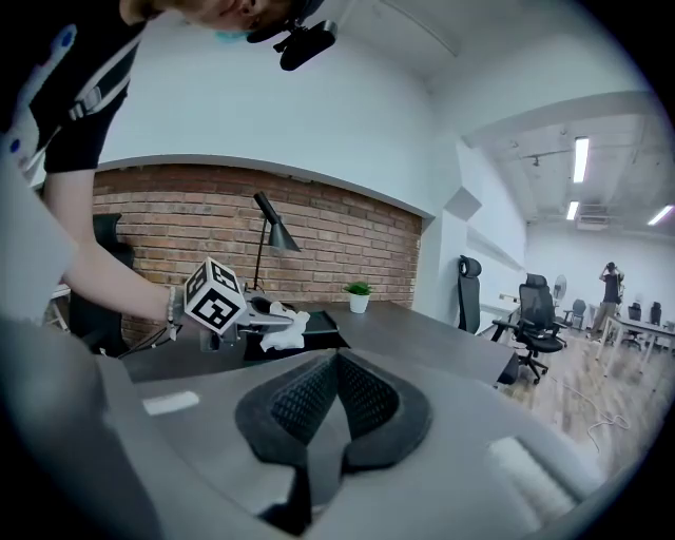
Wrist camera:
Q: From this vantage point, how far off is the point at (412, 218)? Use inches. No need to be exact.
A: 45 in from the camera.
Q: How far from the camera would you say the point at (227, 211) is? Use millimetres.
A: The depth is 683 mm.
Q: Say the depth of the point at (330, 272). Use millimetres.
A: Roughly 935 mm from the viewpoint.
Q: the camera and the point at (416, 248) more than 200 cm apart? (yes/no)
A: No
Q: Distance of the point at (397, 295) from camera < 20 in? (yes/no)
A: No
